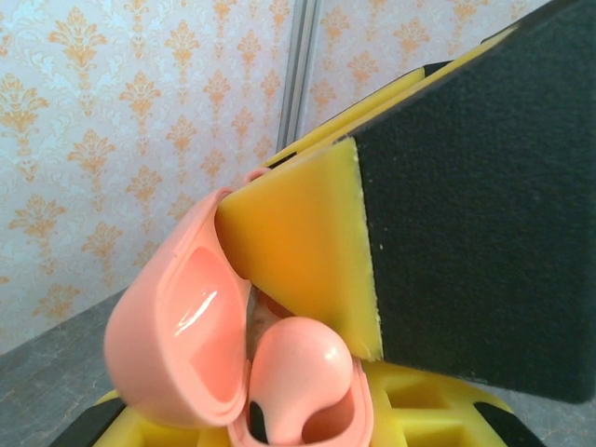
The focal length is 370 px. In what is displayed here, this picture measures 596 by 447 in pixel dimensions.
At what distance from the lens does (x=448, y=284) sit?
52 millimetres

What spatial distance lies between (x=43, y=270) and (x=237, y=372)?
0.480 m

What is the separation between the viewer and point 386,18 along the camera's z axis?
61.0 centimetres

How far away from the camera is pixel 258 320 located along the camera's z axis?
0.236ft

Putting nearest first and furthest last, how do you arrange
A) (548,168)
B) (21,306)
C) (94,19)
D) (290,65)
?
1. (548,168)
2. (94,19)
3. (21,306)
4. (290,65)

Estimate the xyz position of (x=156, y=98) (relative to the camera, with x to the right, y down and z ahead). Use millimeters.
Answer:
(-182, -168, 486)

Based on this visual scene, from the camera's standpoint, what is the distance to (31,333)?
0.454 metres

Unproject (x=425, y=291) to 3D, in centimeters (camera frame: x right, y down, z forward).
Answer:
(1.9, 1.0, 5.2)

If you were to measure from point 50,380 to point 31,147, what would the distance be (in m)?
0.260

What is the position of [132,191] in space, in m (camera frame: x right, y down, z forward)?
(-0.224, -0.046, 0.509)

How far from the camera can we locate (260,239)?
0.066m

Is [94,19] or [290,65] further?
[290,65]

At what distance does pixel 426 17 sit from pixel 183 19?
0.375 m

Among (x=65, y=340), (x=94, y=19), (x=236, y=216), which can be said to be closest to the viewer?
(x=236, y=216)

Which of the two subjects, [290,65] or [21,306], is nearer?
[21,306]

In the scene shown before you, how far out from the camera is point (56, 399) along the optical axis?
1.298 ft

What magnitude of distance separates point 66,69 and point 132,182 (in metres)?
0.163

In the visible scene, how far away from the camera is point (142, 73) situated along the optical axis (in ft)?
1.489

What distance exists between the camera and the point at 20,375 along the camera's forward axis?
41.2 cm

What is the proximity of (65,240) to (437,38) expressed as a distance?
2.028 feet

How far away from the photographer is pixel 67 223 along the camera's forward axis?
0.443 m

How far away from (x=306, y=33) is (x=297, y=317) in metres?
0.712
